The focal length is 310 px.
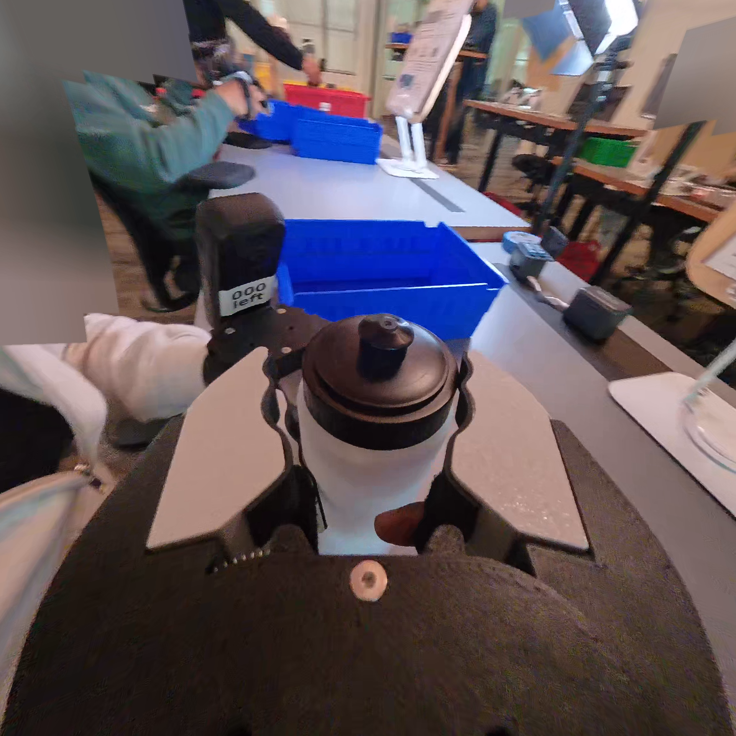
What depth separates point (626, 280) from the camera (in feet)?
7.071

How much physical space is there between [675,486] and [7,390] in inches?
23.37

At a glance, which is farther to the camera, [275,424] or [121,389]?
[121,389]

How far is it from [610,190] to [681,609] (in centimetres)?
228.9

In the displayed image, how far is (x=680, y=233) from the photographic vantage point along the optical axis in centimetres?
136.2

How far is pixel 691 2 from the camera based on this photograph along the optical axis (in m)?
3.349

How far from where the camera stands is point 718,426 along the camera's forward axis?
39.1cm

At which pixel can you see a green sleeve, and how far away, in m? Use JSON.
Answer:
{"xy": [147, 135], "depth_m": 0.668}

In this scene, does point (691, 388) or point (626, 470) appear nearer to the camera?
point (626, 470)

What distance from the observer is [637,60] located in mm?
3839

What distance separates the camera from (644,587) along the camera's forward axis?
5.3cm

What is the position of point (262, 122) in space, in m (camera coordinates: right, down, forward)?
(-0.389, -0.909, 1.143)

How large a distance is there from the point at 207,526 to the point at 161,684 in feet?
0.079

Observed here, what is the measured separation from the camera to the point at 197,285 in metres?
1.014

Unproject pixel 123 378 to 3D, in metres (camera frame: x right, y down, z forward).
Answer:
(-0.232, 0.010, 0.293)

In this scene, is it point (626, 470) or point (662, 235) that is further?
point (662, 235)

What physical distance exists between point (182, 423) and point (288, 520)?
3.9cm

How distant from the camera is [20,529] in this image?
16.4cm
